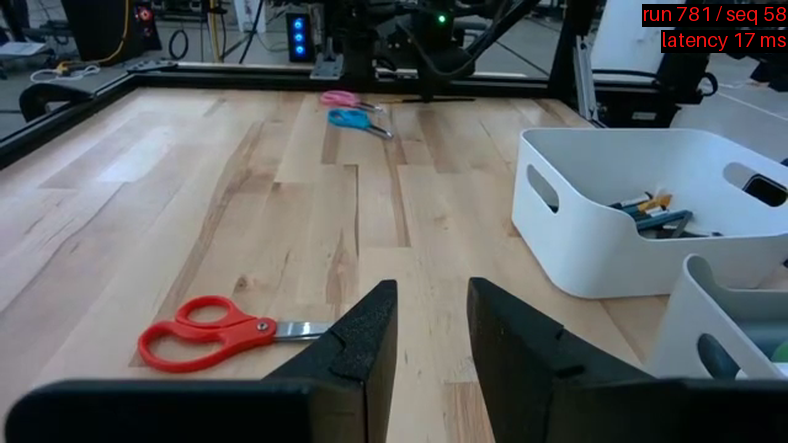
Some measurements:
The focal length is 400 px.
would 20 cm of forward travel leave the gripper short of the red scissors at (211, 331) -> Nope
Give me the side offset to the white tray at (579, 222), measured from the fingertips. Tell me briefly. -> 11.2 cm right, more or less.
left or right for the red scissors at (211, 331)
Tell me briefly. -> Easy: left.
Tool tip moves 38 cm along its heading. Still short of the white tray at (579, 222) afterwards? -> Nope
